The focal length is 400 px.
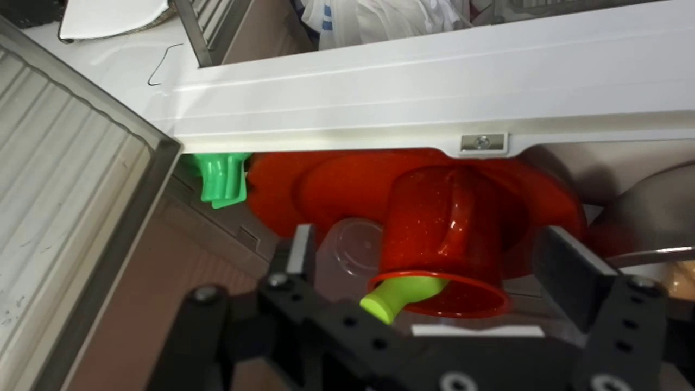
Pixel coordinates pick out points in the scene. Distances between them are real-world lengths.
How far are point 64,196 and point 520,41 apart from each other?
243 millimetres

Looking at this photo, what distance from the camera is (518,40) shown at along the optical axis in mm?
191

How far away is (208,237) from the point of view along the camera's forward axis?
34.4cm

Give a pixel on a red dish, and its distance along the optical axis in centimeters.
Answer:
(336, 185), 32.0 centimeters

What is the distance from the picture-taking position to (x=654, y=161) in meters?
0.229

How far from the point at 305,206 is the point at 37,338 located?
8.11 inches

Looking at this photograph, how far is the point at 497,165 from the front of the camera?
0.779ft

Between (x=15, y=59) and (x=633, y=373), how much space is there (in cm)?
27.0

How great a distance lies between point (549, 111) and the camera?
0.168m

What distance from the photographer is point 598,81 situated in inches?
6.54

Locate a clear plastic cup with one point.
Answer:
(349,257)

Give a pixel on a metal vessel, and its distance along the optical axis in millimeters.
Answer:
[651,212], 209 millimeters

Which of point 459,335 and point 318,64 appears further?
point 318,64

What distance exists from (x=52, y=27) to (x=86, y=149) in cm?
141.7

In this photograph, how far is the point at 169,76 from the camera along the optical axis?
0.295 m

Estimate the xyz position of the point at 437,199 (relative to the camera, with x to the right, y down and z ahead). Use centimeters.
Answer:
(5.6, 0.2, 25.0)

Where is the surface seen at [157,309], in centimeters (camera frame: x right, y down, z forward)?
(-14.6, 8.6, 30.5)

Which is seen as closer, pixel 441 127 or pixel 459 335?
pixel 459 335

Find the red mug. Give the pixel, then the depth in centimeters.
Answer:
[421, 234], 24.5 centimeters

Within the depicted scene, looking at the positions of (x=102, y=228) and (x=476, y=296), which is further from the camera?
(x=476, y=296)

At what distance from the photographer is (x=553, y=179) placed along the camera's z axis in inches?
9.18
